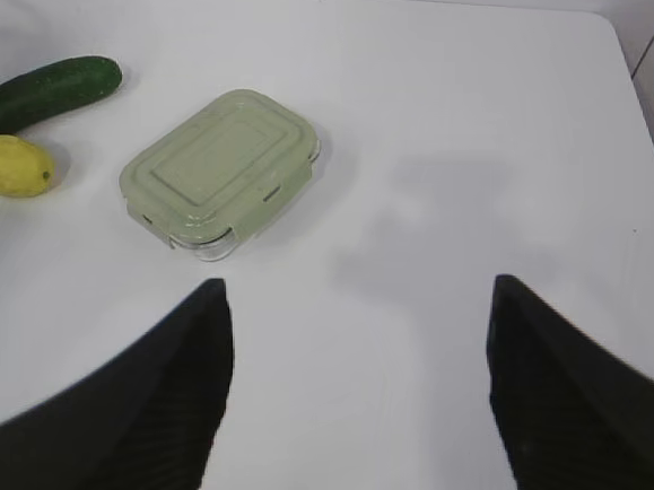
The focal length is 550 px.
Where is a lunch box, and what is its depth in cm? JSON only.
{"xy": [220, 168], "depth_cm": 41.6}
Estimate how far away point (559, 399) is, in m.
0.083
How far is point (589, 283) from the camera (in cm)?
43.7
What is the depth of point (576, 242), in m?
0.459
